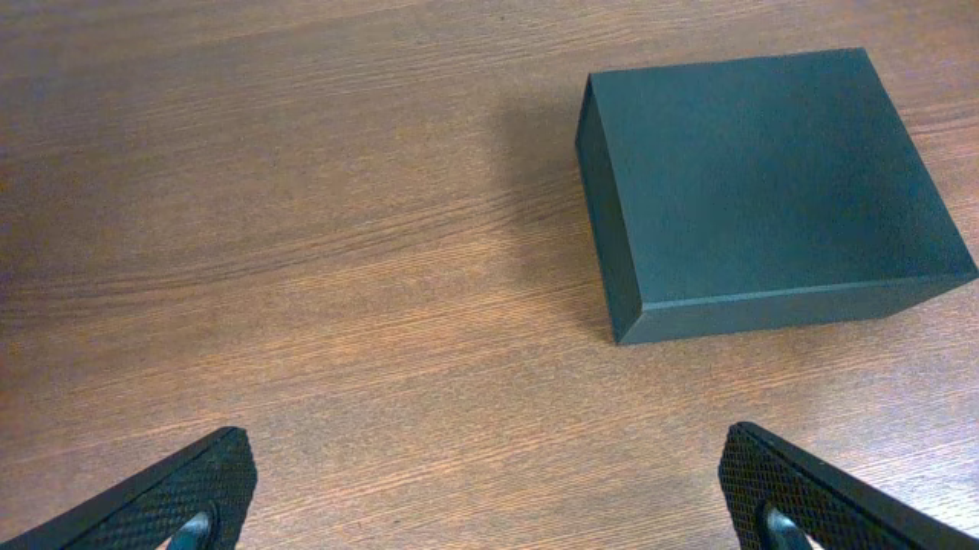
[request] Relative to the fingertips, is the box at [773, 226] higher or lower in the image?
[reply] Higher
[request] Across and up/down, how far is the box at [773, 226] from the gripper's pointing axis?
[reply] 17.5 centimetres right / 3.5 centimetres down
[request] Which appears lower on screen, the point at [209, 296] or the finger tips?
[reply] The finger tips
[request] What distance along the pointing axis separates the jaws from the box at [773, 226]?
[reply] Approx. 21.7 centimetres
